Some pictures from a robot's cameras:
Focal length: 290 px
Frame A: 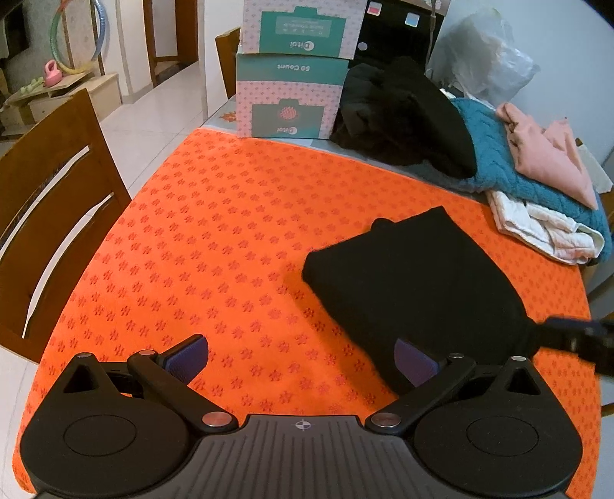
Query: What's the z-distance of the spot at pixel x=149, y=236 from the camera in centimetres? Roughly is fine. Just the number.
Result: 31
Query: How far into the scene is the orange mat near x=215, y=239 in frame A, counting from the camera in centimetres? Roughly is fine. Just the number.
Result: 32
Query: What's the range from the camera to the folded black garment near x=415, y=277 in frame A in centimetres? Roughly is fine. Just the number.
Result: 27
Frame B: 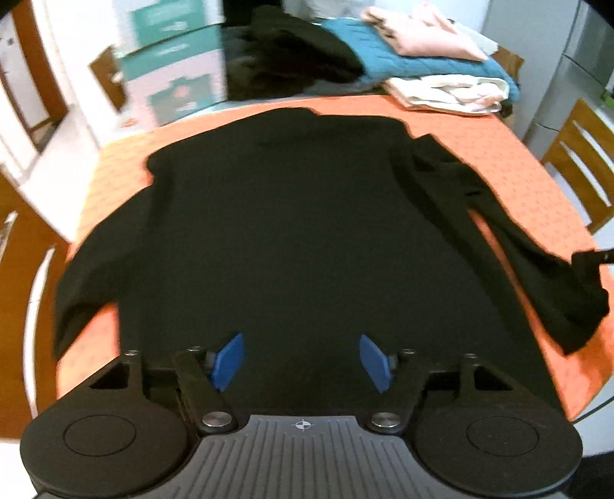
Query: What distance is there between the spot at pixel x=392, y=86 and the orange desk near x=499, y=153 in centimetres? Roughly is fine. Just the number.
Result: 23
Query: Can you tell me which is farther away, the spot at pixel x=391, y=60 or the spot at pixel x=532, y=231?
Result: spot at pixel x=391, y=60
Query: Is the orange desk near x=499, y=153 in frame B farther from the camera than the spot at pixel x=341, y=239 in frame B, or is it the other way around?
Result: orange desk near x=499, y=153 in frame B
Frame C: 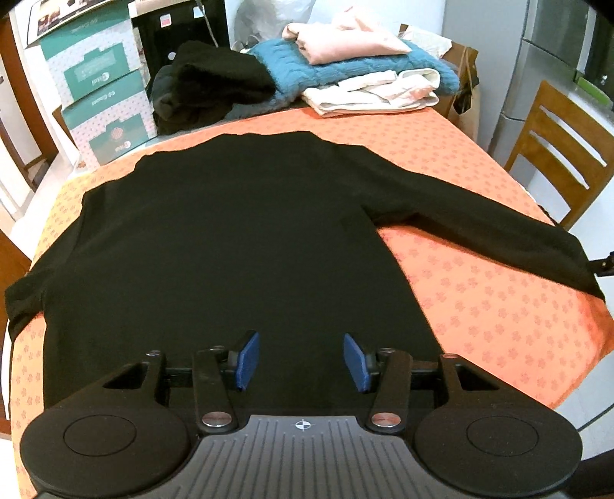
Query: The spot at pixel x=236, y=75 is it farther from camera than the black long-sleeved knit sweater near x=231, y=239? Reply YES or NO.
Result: YES.
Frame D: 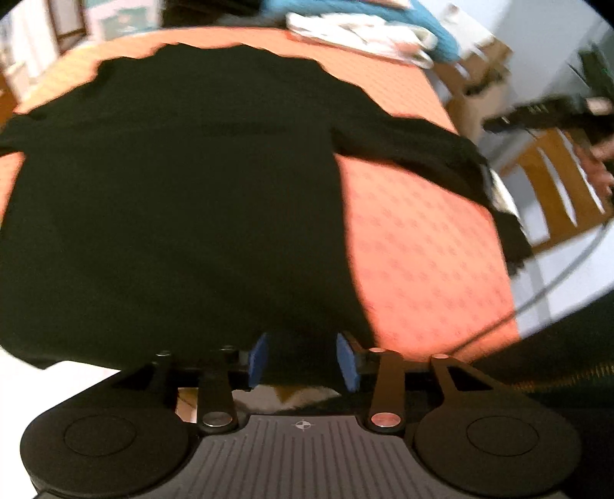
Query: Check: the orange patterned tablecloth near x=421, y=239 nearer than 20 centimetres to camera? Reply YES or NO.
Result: NO.
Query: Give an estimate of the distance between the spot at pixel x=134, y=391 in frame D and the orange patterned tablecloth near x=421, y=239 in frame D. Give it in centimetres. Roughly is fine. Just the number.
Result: 29
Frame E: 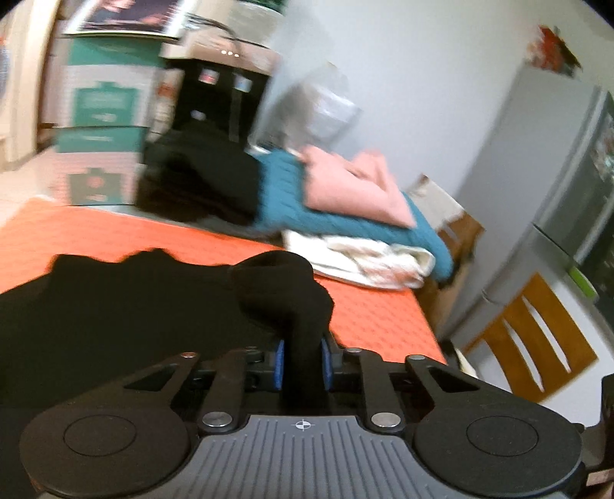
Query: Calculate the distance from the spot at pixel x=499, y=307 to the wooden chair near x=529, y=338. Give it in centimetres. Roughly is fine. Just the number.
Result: 27
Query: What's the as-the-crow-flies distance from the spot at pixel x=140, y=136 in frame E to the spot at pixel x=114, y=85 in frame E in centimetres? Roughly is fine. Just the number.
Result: 11
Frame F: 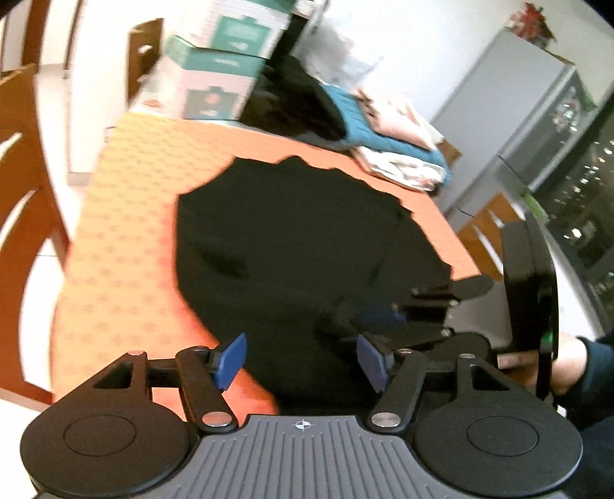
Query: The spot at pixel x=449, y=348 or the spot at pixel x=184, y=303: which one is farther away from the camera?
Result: spot at pixel x=184, y=303
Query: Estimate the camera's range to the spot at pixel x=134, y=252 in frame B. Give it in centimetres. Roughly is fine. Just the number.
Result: 25
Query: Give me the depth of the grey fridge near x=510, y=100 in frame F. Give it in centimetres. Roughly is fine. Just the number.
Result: 101
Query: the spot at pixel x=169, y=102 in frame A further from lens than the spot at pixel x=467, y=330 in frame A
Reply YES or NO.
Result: YES.
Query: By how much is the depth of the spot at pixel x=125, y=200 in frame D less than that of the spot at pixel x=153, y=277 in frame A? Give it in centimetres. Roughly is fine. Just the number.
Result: 5
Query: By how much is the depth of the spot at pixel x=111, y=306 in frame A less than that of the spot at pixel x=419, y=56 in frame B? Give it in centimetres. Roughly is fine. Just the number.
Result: 14
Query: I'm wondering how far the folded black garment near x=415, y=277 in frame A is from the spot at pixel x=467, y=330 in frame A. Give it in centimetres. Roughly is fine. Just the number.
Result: 8
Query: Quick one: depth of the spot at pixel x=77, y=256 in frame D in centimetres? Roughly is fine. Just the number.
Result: 20
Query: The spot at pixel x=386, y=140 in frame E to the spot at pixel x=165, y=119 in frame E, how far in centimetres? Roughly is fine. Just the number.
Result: 86
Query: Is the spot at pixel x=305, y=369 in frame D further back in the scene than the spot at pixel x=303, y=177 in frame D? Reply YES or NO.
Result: NO.
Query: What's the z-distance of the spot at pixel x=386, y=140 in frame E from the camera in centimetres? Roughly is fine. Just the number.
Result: 110
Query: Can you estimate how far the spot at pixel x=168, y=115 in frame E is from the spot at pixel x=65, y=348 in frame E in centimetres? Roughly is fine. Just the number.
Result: 78
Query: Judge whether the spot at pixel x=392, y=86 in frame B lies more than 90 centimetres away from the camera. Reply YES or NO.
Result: NO.
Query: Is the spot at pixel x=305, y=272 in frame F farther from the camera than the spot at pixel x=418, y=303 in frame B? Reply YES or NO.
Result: YES.
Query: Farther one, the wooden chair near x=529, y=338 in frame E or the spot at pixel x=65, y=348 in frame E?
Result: wooden chair near x=529, y=338 in frame E
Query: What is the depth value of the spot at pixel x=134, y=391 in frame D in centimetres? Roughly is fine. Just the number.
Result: 6
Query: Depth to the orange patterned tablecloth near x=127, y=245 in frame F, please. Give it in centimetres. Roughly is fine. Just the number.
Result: 26
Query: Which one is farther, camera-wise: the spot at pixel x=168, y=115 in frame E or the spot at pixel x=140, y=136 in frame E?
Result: spot at pixel x=168, y=115 in frame E
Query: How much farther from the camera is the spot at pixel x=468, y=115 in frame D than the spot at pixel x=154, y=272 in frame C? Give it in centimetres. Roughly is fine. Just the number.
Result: 47
